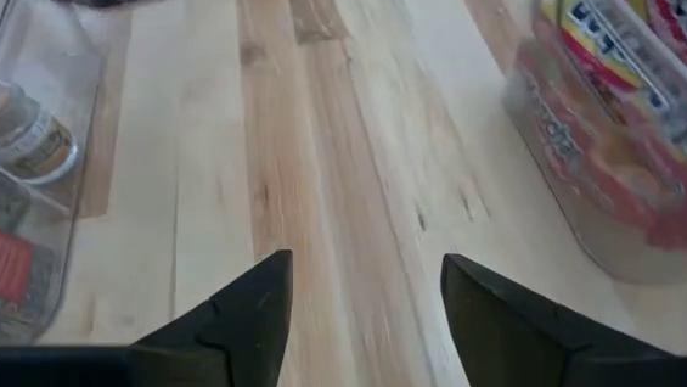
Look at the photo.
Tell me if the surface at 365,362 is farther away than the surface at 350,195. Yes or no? no
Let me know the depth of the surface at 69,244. 22.5 cm
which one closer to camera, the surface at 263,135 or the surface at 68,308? the surface at 68,308
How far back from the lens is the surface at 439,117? 25.4 cm
